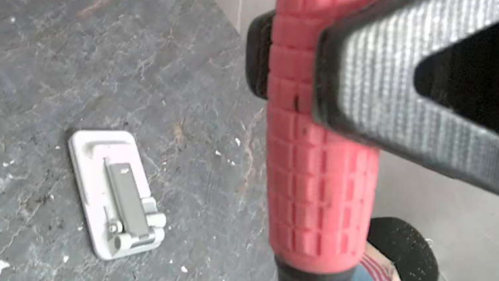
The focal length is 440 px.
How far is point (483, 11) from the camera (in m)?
0.074
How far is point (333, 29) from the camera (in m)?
0.071
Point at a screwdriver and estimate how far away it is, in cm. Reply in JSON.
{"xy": [320, 168], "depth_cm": 7.7}
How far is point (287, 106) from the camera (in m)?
0.077
